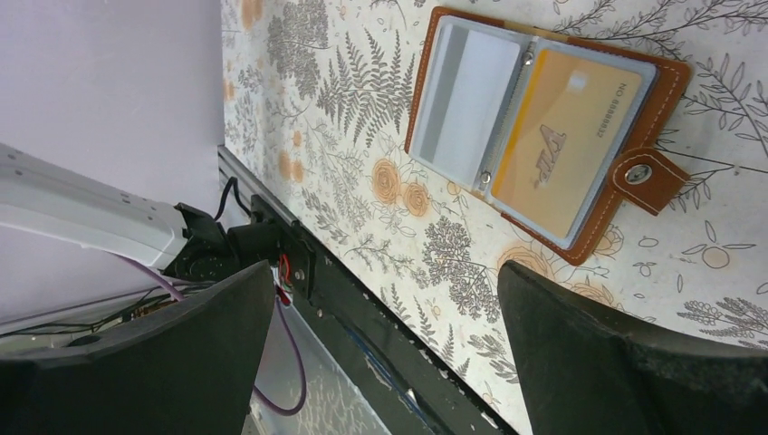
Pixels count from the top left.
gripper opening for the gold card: 2 in
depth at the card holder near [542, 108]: 8 in
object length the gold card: 3 in
